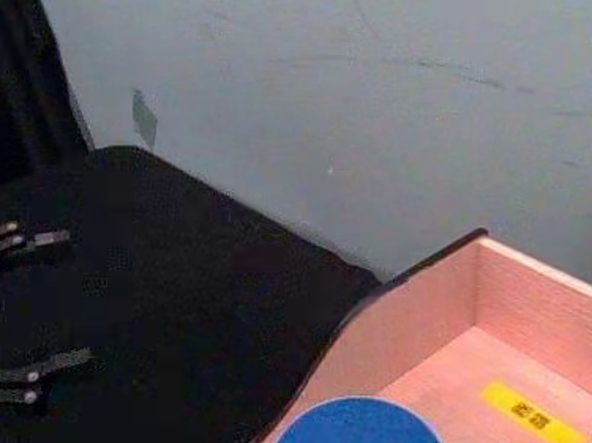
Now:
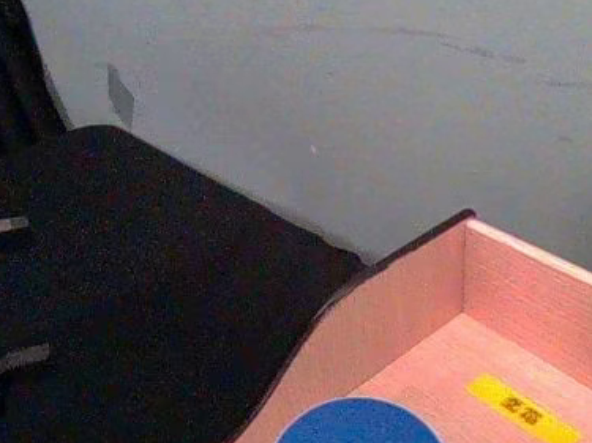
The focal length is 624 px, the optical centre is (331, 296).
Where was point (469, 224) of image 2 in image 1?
[482, 242]
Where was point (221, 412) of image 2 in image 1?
[243, 419]
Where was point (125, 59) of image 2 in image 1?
[150, 83]
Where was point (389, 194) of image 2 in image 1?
[404, 214]
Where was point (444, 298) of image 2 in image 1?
[457, 312]
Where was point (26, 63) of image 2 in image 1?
[52, 86]
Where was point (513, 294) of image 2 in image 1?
[523, 307]
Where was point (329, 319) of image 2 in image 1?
[349, 330]
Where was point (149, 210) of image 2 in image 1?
[171, 227]
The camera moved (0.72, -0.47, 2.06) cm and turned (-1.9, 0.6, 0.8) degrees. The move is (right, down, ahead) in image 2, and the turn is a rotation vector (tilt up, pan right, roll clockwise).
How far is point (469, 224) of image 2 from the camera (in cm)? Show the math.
Same point in image 1: (482, 242)
Lens distortion: small
Without the rotation = (482, 242) rotated by (1.9, -0.6, -0.8) degrees = (475, 219)
Parallax in x = 475 - 469 = 6 px, too small to triangulate
Estimated depth: about 27.5 cm
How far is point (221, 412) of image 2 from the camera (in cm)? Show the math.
Same point in image 1: (243, 419)
Lens distortion: small
Without the rotation = (243, 419) rotated by (1.9, -0.6, -0.8) degrees = (238, 399)
Parallax in x = 238 - 221 = 17 px
Pixels from centre = 238 - 331 = -93 px
Depth = (focal length * move right - pixels from centre * move ahead) / parallax = (624 * 0.72 - (-93) * 2.06) / 17 = (449.28 - (-191.58)) / 17 = 640.86 / 17 = 37.7 cm
